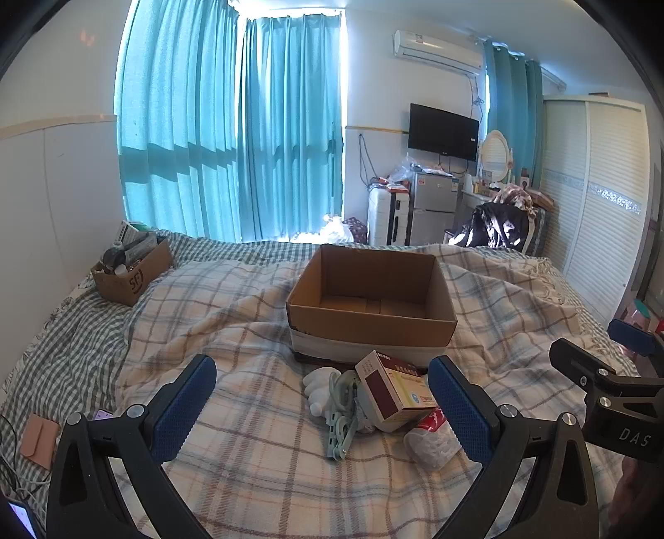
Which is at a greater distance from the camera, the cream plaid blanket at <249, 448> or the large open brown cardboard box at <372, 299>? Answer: the large open brown cardboard box
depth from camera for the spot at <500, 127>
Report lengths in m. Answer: 1.694 m
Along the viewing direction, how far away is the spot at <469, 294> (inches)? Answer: 18.2 in
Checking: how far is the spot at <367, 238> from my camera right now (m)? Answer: 2.181 m
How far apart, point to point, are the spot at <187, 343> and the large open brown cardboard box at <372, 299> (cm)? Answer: 34.3 cm
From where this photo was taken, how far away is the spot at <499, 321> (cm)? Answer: 38.7 cm
